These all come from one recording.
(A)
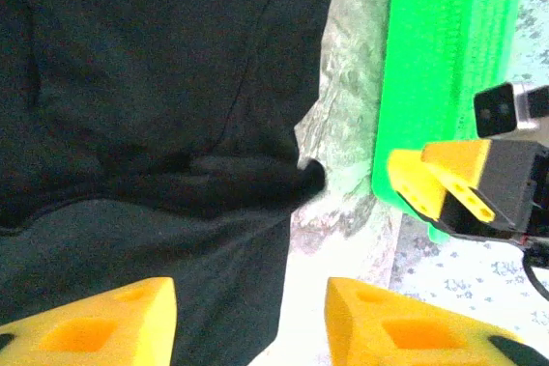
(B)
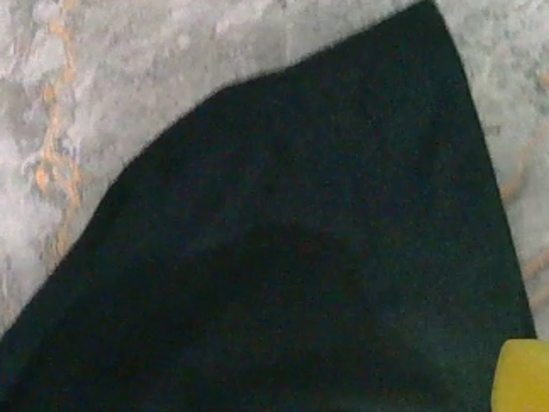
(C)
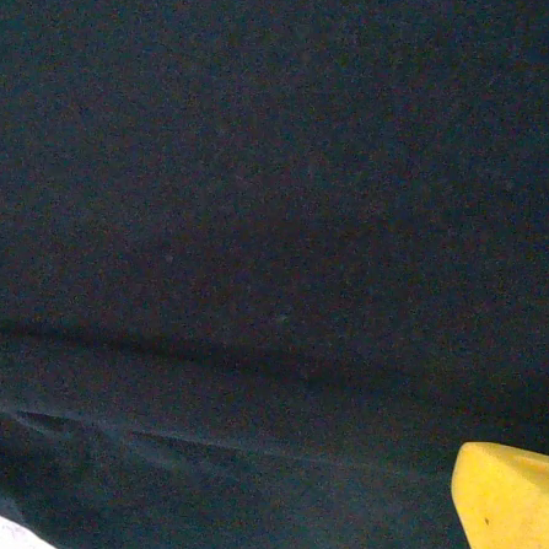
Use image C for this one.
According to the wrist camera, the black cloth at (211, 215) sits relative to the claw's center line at 19 mm up.
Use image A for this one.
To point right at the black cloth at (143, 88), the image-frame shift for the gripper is up.
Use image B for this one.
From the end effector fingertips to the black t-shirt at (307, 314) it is 37 mm.
